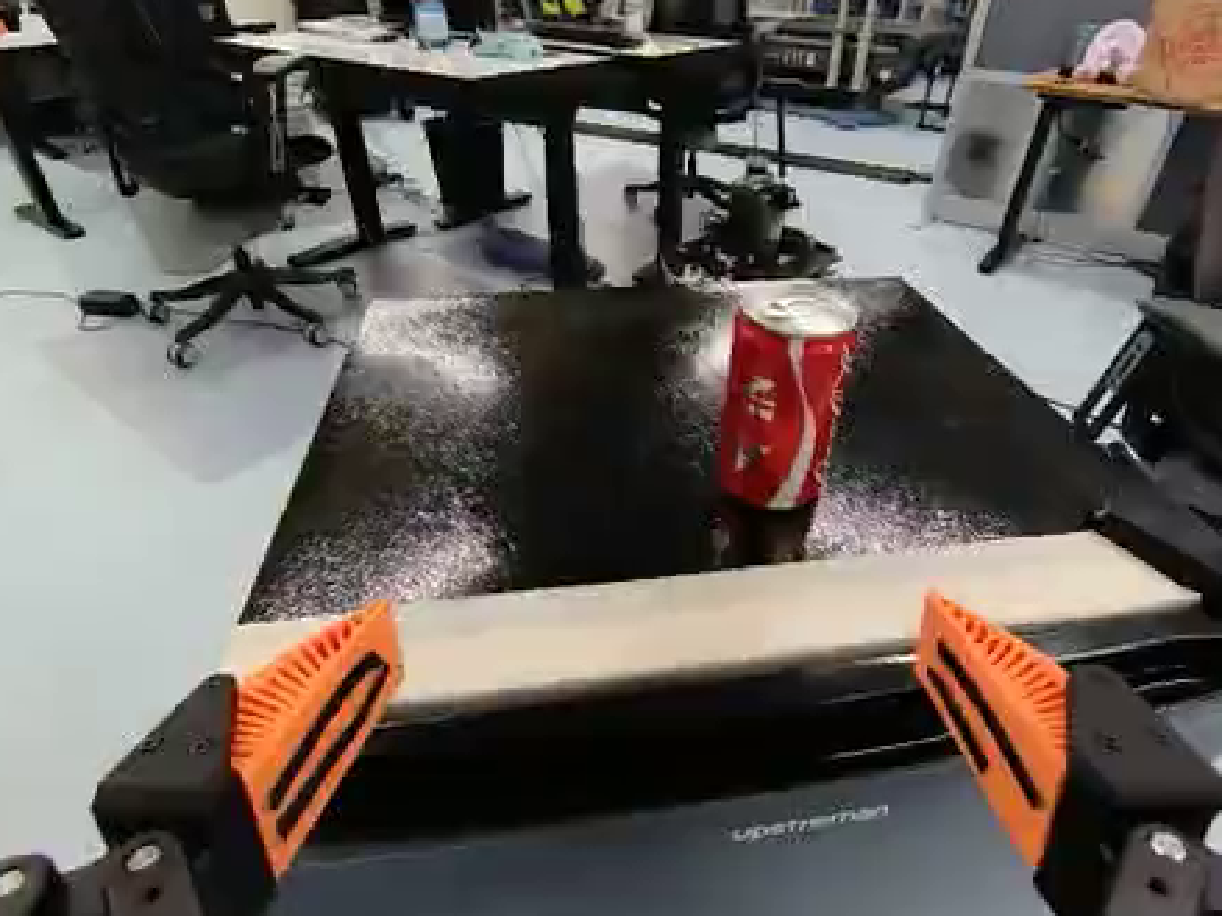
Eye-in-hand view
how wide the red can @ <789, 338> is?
51 millimeters
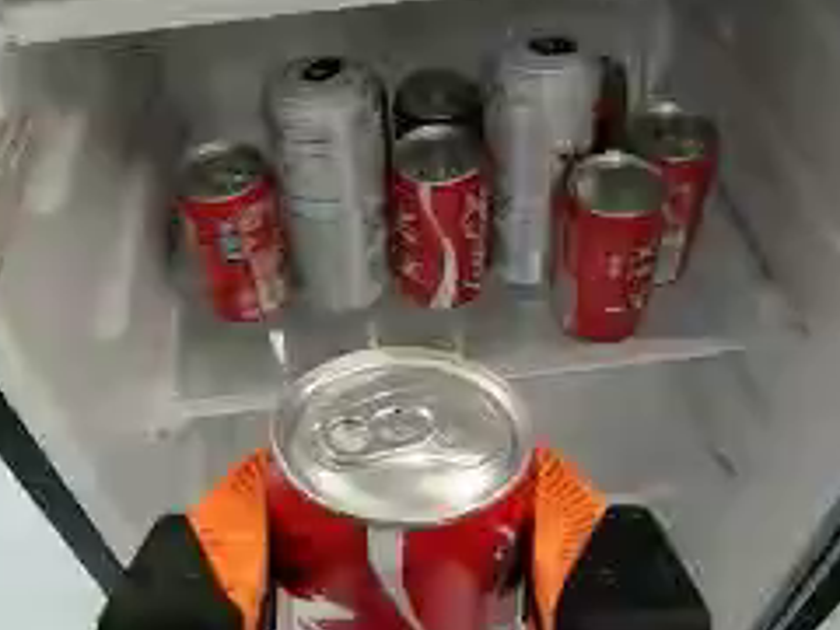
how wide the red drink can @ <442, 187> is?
53 millimeters
